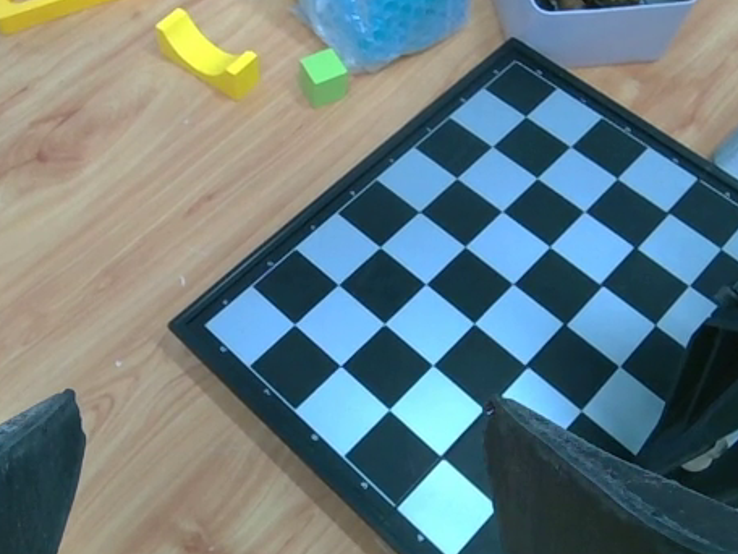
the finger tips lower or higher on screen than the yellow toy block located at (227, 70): lower
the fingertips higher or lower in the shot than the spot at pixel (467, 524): higher
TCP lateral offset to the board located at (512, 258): right 13.1cm
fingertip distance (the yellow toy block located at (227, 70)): 37.8cm
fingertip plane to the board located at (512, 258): 21.0cm
